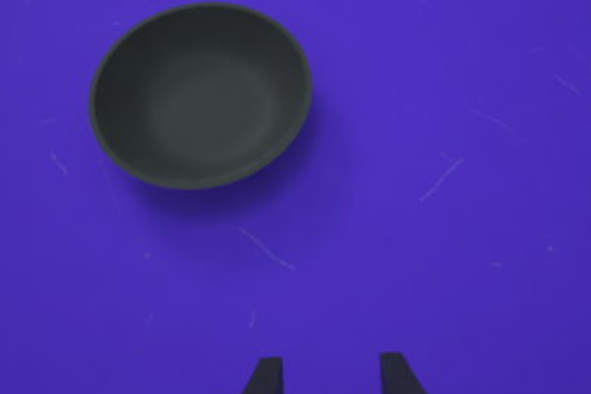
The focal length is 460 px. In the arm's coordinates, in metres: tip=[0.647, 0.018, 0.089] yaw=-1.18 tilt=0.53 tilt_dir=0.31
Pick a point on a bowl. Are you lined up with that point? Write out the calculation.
Bowl: pixel (199, 95)
Where the gripper would land: (325, 374)
Offset right in the image ≈ -0.062 m
Offset up in the image ≈ 0.134 m
Image right, in the arm's axes = (cos(yaw), sin(yaw)) = (cos(-1.18), sin(-1.18)) = (0.381, -0.925)
Image up, in the arm's axes = (-sin(yaw), cos(yaw)) = (0.925, 0.381)
Move = offset right × image right + offset up × image up = -0.062 × (0.381, -0.925) + 0.134 × (0.925, 0.381) = (0.100, 0.108) m
Goal = tip + move = (0.647, 0.018) + (0.100, 0.108) = (0.747, 0.126) m
Length of the move = √(0.100² + 0.108²) = 0.147 m
Lined up (within 0.02 m)? 0.147 ≥ 0.02, so no
